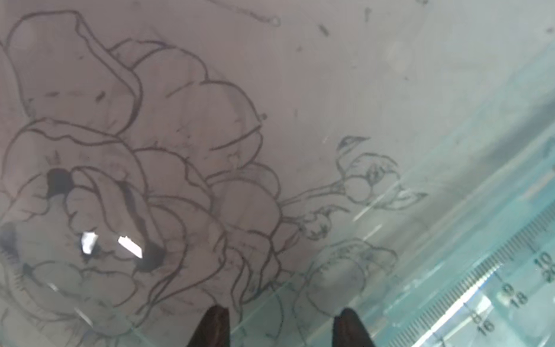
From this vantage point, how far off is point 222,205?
approx. 10.2 cm

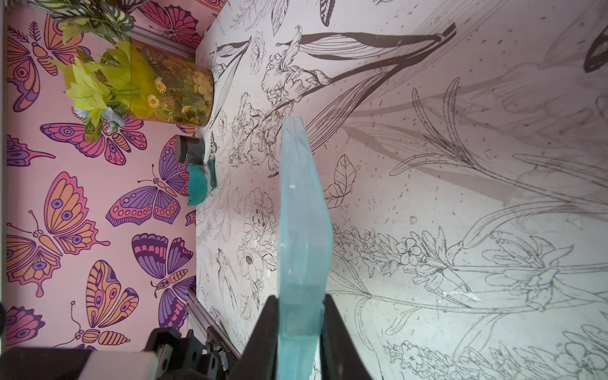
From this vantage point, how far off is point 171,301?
approx. 69.2 cm

